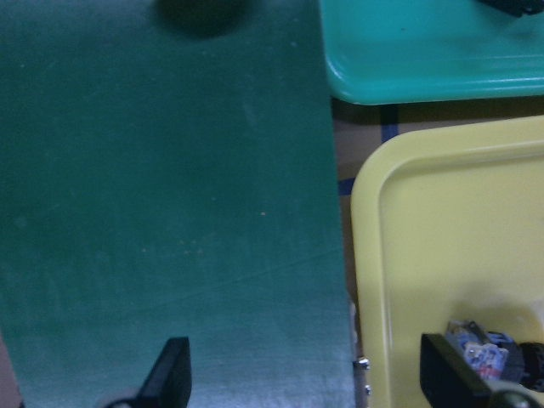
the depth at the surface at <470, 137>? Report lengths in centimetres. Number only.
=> 19.9
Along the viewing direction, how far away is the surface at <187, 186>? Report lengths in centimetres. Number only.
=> 15.8
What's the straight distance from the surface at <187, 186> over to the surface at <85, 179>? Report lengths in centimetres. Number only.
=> 4.0
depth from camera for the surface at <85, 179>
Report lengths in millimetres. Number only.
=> 156
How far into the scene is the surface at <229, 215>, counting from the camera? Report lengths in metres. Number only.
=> 0.162
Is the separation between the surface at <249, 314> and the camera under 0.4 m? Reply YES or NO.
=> YES
